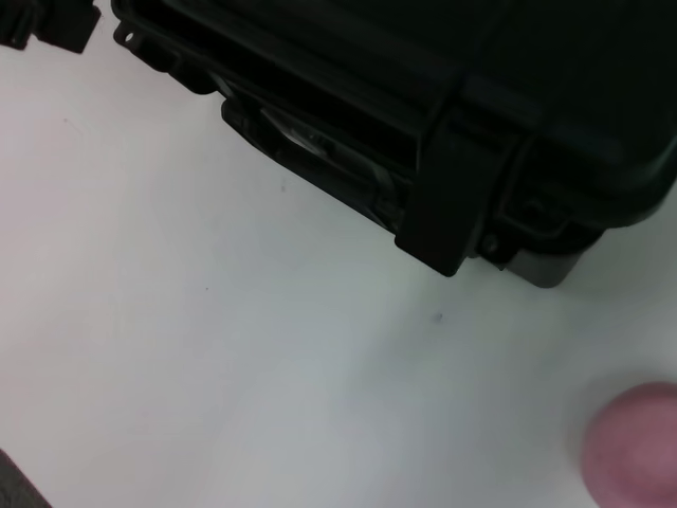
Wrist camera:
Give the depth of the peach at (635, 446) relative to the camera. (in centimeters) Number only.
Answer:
28.1
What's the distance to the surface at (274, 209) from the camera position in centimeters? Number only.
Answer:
37.3
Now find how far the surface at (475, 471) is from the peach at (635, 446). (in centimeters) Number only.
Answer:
7.3
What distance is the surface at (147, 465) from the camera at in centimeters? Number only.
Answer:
36.2
